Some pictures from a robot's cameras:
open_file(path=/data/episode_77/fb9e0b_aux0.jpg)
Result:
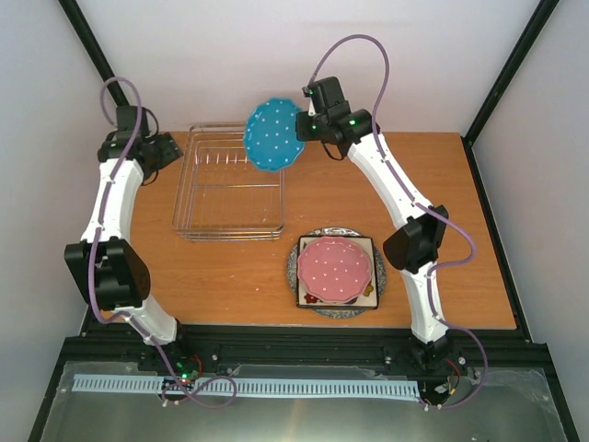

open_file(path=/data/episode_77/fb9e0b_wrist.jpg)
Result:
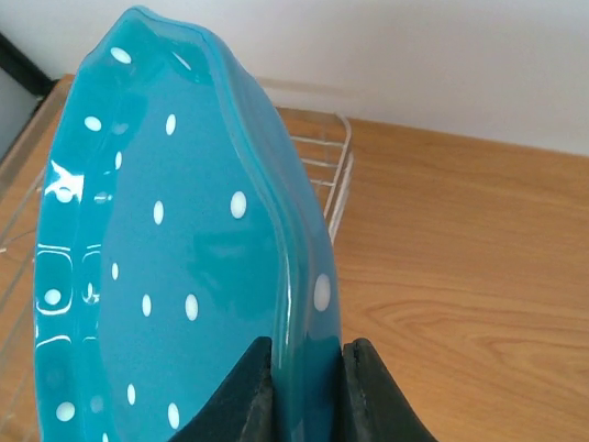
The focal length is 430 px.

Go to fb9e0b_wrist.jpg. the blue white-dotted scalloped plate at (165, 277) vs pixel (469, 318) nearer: blue white-dotted scalloped plate at (165, 277)
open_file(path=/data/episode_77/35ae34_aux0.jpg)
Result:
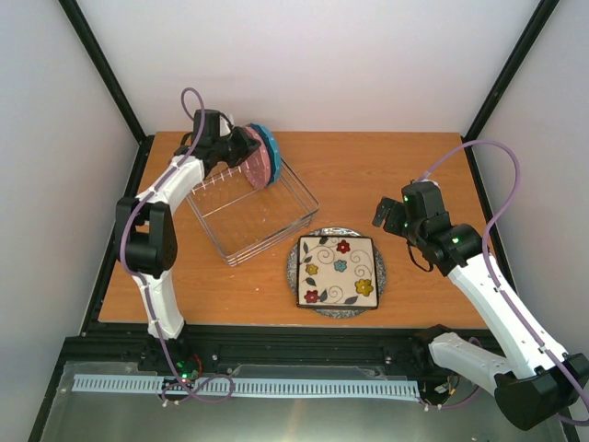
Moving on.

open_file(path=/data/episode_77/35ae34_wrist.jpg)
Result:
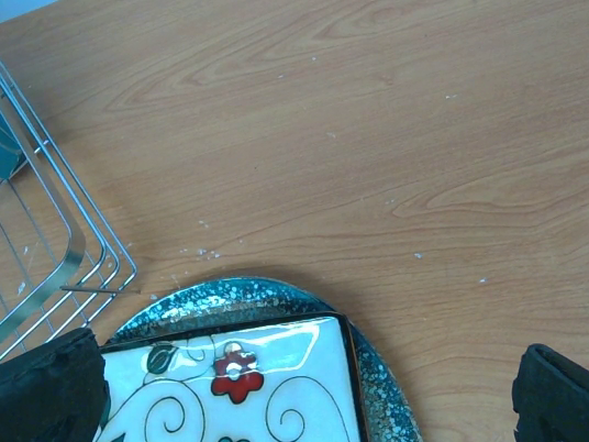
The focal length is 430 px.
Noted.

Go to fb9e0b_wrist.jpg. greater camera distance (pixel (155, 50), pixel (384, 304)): pixel (384, 304)
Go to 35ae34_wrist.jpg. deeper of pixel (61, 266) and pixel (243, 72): pixel (243, 72)
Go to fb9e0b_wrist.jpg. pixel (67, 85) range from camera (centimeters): 60
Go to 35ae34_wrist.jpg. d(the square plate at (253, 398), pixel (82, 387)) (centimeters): 22
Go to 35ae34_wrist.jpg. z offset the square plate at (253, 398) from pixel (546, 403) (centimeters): 21
